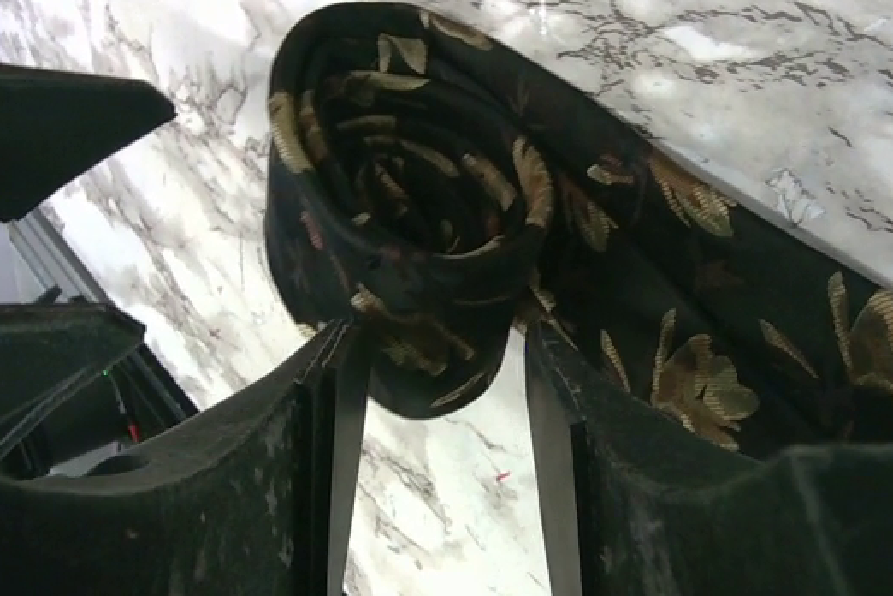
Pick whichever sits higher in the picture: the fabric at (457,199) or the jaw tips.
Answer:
the fabric at (457,199)
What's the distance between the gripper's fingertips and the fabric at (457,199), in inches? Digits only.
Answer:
1.6
